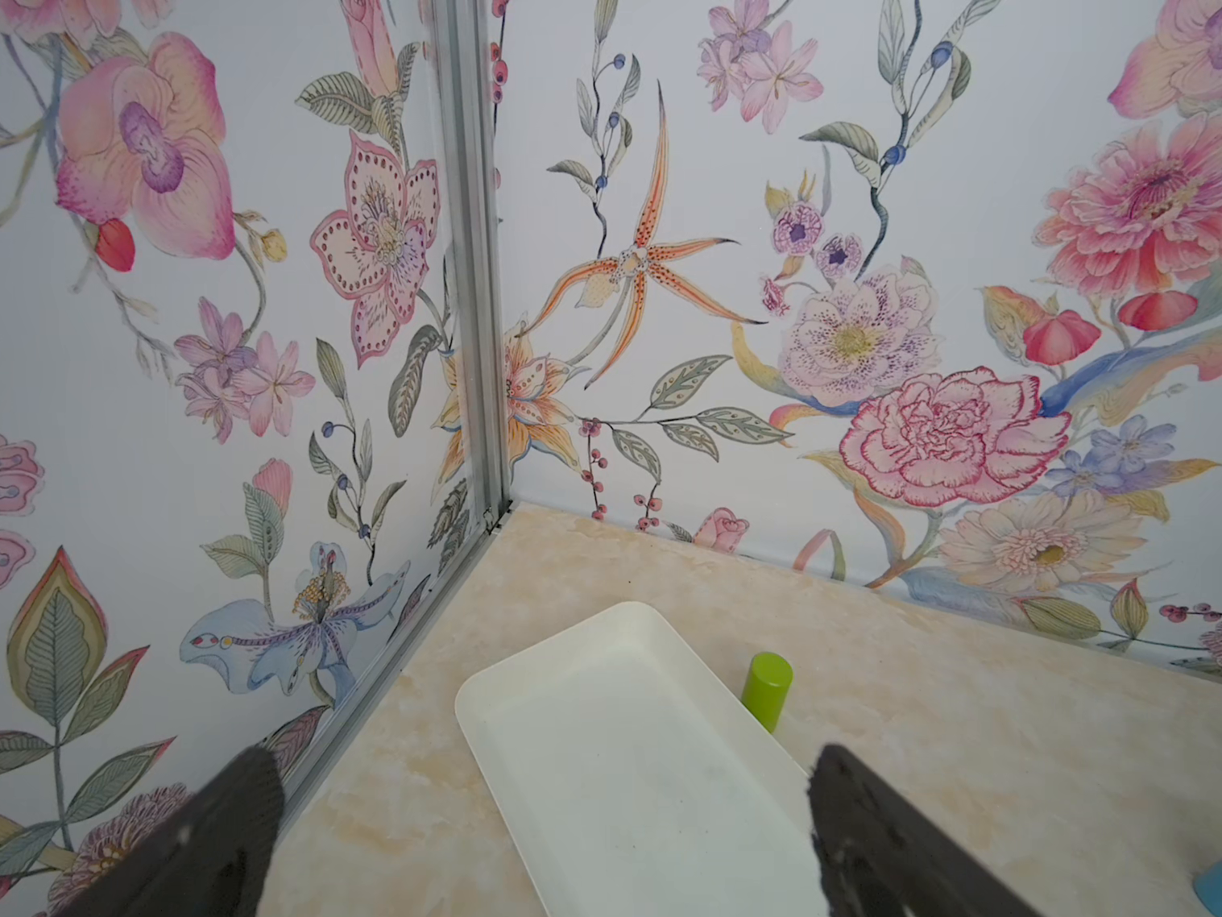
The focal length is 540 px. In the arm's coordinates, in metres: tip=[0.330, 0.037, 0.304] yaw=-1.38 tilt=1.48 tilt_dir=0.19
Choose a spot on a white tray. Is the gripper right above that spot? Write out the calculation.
White tray: pixel (648, 790)
Going straight down, the gripper lands: below the picture
Gap right in the picture ≈ 0.075 m
Gap up in the picture ≈ 0.161 m
Picture right, in the arm's axes = (cos(yaw), sin(yaw)) = (cos(-1.38), sin(-1.38)) = (0.190, -0.982)
Picture up, in the arm's axes = (-sin(yaw), cos(yaw)) = (0.982, 0.190)
Move = gap right · picture right + gap up · picture up = 0.075 · (0.190, -0.982) + 0.161 · (0.982, 0.190) = (0.172, -0.043) m
Target = tip + move = (0.330, 0.037) + (0.172, -0.043) = (0.502, -0.006) m
Length of the move = √(0.172² + (-0.043)²) = 0.177 m
Lined up (within 0.02 m)? 0.177 ≥ 0.02, so no
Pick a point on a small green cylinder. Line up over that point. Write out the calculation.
Small green cylinder: pixel (767, 686)
Going straight down, the gripper lands: below the picture
Gap right in the picture ≈ 0.161 m
Gap up in the picture ≈ 0.203 m
Picture right, in the arm's axes = (cos(yaw), sin(yaw)) = (cos(-1.38), sin(-1.38)) = (0.190, -0.982)
Picture up, in the arm's axes = (-sin(yaw), cos(yaw)) = (0.982, 0.190)
Move = gap right · picture right + gap up · picture up = 0.161 · (0.190, -0.982) + 0.203 · (0.982, 0.190) = (0.230, -0.120) m
Target = tip + move = (0.330, 0.037) + (0.230, -0.120) = (0.560, -0.083) m
Length of the move = √(0.230² + (-0.120)²) = 0.259 m
Lined up already (within 0.02 m)? 0.259 ≥ 0.02, so no
